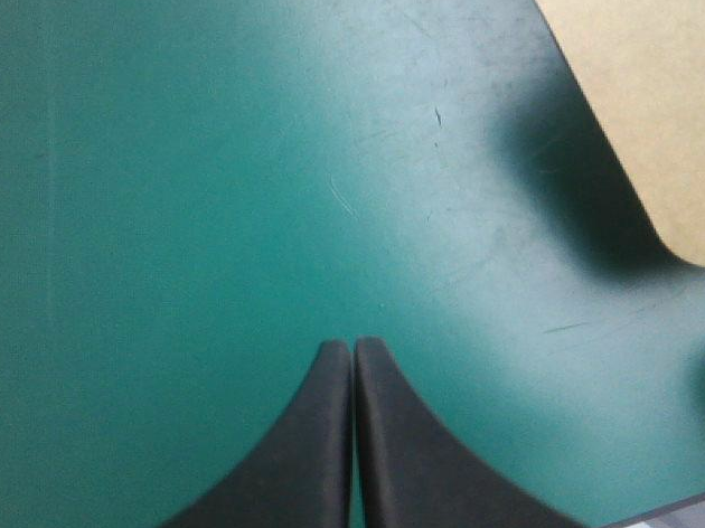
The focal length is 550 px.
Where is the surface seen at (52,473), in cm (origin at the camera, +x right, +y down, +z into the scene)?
(-13.1, 9.1, 24.7)

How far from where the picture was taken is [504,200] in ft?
0.758

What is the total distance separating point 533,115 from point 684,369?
0.114 meters

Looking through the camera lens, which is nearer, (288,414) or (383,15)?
(288,414)

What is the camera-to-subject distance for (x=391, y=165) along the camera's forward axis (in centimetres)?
24.2

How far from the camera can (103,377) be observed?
25.0 centimetres

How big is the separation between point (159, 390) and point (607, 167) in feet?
0.691

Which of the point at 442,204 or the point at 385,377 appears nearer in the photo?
the point at 385,377

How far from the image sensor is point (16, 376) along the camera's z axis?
0.846ft

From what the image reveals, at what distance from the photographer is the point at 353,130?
0.813 ft

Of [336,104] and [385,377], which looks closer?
[385,377]

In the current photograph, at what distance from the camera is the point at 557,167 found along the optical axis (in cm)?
22.9

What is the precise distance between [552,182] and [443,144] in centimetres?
4.8

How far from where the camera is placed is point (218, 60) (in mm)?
266

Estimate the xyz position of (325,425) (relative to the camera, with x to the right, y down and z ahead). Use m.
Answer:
(-0.004, 0.024, 0.084)

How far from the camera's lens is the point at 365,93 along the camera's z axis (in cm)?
24.9

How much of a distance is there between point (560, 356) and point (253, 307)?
12.7 cm

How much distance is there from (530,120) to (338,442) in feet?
0.633

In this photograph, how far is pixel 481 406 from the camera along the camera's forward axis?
0.221 meters

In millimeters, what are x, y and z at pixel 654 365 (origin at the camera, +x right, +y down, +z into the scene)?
(112, 38, 212)

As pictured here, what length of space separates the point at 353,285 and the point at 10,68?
0.218 metres
